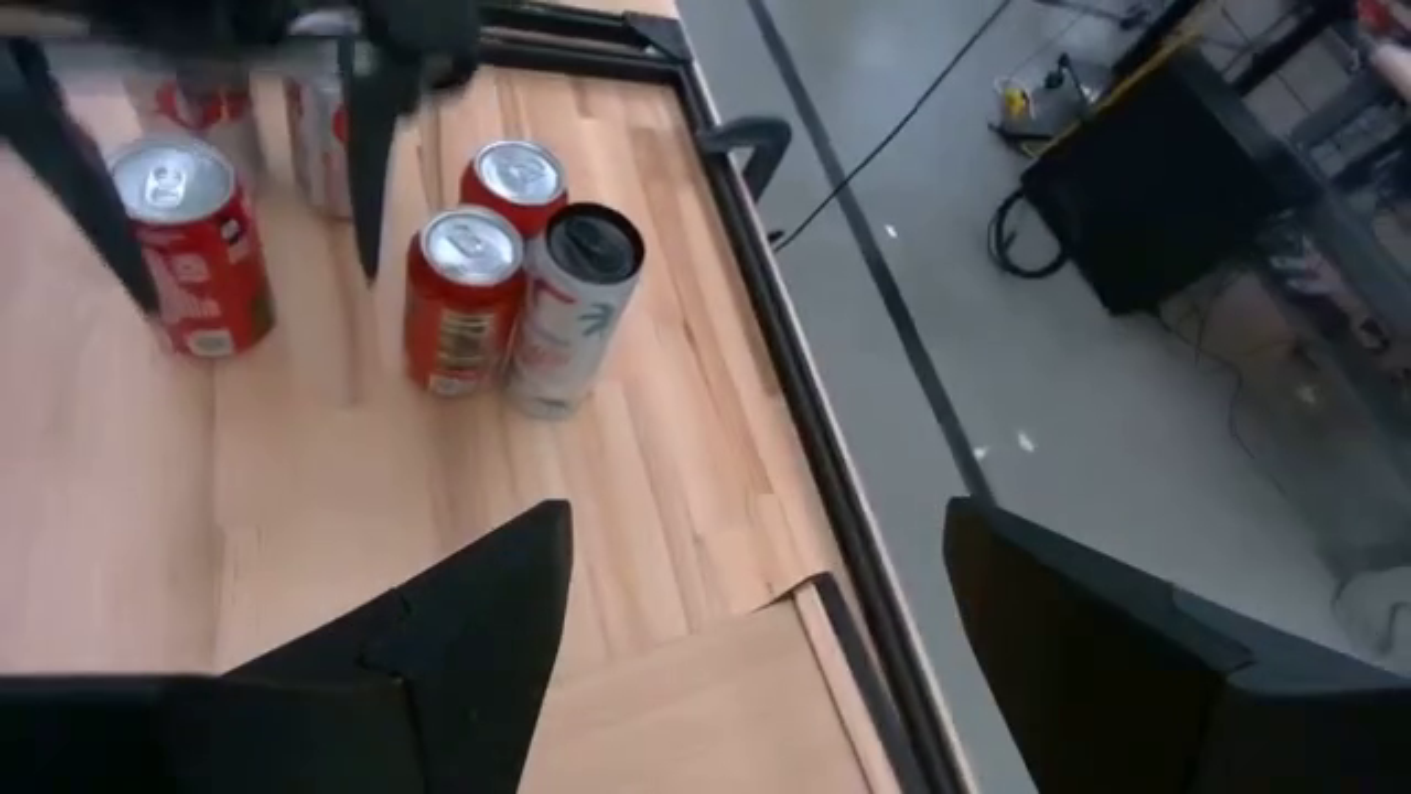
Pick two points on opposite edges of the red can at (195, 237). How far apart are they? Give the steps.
Real size ~ 12.3 cm
Edges: (162, 137), (234, 352)
Apparent size = sqrt((234 - 162)**2 + (352 - 137)**2) = 227 px
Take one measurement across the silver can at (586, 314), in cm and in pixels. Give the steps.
Real size ~ 5.0 cm
Edges: (528, 303), (619, 321)
Apparent size = sqrt((619 - 528)**2 + (321 - 303)**2) = 93 px
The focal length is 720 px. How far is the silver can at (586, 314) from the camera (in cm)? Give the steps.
Distance from the camera = focal length * real size / apparent size = 720 * 5.0 / 93 = 38.7 cm
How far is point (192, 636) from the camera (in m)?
0.36
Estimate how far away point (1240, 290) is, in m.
2.48
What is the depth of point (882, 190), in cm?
221.7
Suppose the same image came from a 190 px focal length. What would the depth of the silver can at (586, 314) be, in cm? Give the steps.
Distance from the camera = focal length * real size / apparent size = 190 * 5.0 / 93 = 10.2 cm
